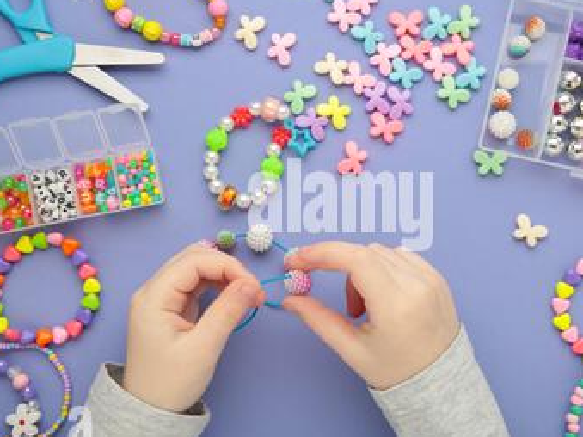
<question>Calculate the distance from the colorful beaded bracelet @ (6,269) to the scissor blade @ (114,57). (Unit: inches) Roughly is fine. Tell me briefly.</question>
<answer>Approximately 6 inches.</answer>
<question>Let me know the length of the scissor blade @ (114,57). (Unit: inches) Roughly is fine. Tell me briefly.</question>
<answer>I'd say 2 inches.</answer>
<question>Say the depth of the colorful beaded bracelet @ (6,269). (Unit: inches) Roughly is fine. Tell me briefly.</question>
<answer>Roughly 30 inches.</answer>
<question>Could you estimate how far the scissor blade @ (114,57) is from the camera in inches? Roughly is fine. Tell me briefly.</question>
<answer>Roughly 30 inches.</answer>
